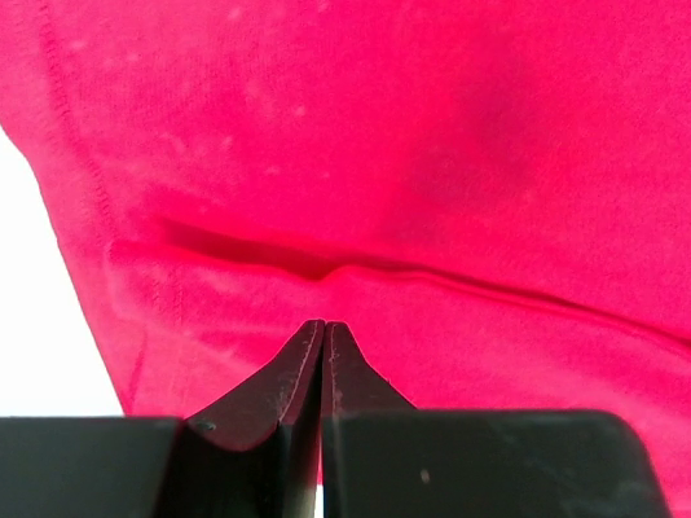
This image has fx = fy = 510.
[request] What's the camera-distance offset of the spot at (18, 408) beyond the spot at (166, 143), in cm? Number only.
[reply] 10.0
[request] Would you say the spot at (678, 272) lies more than 8.3 cm from where the camera is? Return a boolean.
[reply] true
[request] I want the depth gap: how far behind the spot at (296, 48) is the spot at (339, 267), in cm? Number only.
[reply] 3.9
[request] Let me know the depth of the spot at (624, 333). Use cm. Number only.
[reply] 17.5
[request] Give me the range from the camera to the spot at (654, 342). Use cm. Number only.
[reply] 17.6
[request] Could you work out the distance between the spot at (654, 342) and the spot at (18, 408), in cm? Number only.
[reply] 29.2
